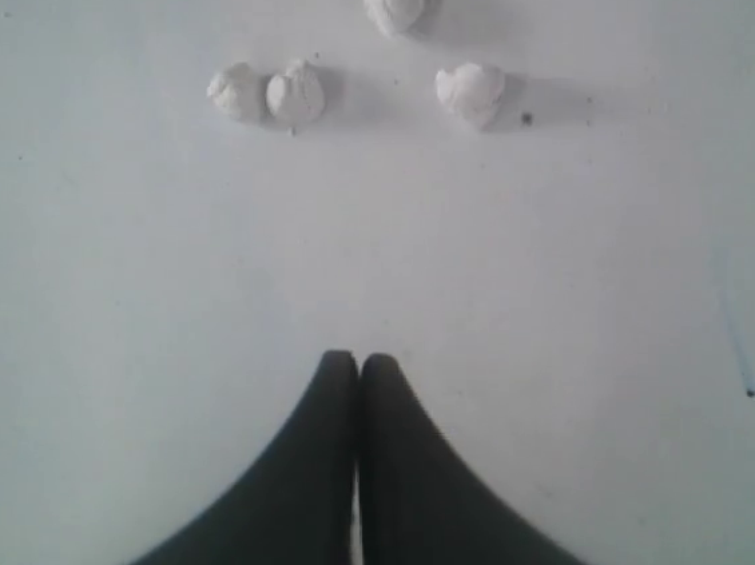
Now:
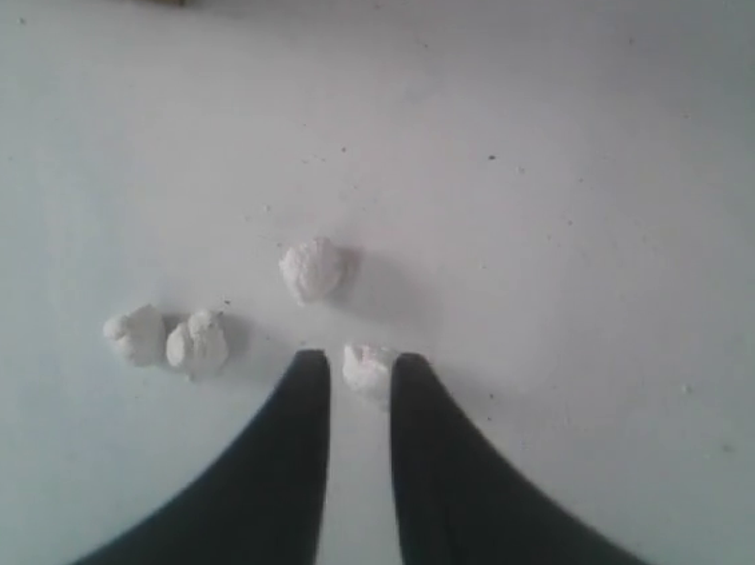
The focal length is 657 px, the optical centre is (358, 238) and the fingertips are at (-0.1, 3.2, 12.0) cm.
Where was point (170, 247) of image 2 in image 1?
[255, 7]
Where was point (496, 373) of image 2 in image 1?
[590, 76]
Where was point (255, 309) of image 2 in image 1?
[345, 57]
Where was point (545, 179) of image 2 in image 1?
out of view
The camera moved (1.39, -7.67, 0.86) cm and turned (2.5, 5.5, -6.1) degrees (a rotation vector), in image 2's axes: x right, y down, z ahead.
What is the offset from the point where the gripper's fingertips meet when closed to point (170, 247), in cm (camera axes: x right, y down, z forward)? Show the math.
Same point in image 1: (255, 7)
Lens distortion: small
Corrected for the turn = (255, 7) rotated by (-2.5, -5.5, 6.1) degrees = (215, 22)
Shift in y = 22 - 247 = -225 px
Pixels from centre = 22 - 238 = -216 px
Depth = (focal length · move down - pixels from centre · move ahead) / shift = (657 · (-7.67) - (-216) · 0.86) / (-225) = (-5039.19 - (-185.76)) / (-225) = -4853.43 / (-225) = 21.6 cm
Right of the camera = (x - centre x) · depth / focal length = (170 - 358) · 21.6 / 657 = -6.2 cm
Down from the camera = (y - centre y) · depth / focal length = (247 - 238) · 21.6 / 657 = 0.3 cm
Offset = (right, down, depth) - fingertips = (-6.2, 0.3, 21.6) - (-0.1, 3.2, 12.0) = (-6.1, -2.9, 9.6) cm
Would the fingertips close on that exact spot? no
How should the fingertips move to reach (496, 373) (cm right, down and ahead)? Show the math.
Same point in image 1: (590, 76)
Lens distortion: small
Corrected for the turn = (590, 76) rotated by (-2.5, -5.5, 6.1) degrees = (533, 132)
Shift in y = 132 - 373 = -241 px
Pixels from centre = 132 - 238 = -106 px
Depth = (focal length · move down - pixels from centre · move ahead) / shift = (657 · (-7.67) - (-106) · 0.86) / (-241) = (-5039.19 - (-91.16)) / (-241) = -4948.03 / (-241) = 20.5 cm
Right of the camera = (x - centre x) · depth / focal length = (496 - 358) · 20.5 / 657 = 4.3 cm
Down from the camera = (y - centre y) · depth / focal length = (373 - 238) · 20.5 / 657 = 4.2 cm
Offset = (right, down, depth) - fingertips = (4.3, 4.2, 20.5) - (-0.1, 3.2, 12.0) = (4.4, 1.0, 8.5) cm
Would the fingertips close on that exact spot? no
